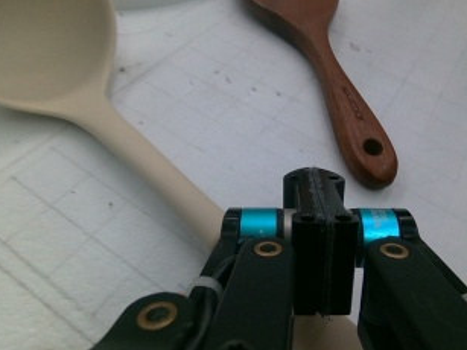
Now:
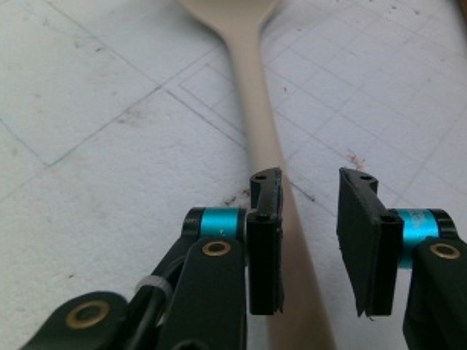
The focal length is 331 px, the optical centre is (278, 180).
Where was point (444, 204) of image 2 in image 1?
hidden
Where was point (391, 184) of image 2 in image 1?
hidden
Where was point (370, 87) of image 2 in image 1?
[216, 192]
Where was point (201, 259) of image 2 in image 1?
on the gripper
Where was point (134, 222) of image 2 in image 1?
out of view
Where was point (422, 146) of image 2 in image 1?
hidden
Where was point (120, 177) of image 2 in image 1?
out of view
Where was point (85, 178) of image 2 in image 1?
out of view
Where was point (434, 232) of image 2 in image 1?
on the gripper
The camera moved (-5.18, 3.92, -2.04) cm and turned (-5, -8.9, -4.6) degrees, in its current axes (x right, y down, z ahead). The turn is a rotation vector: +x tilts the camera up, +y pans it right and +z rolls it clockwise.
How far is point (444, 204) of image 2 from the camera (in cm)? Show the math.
In image 1: hidden, so can't triangulate
Depth by eye: about 13.9 cm
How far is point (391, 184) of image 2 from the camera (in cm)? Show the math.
In image 1: hidden, so can't triangulate
Depth by eye: about 14.3 cm
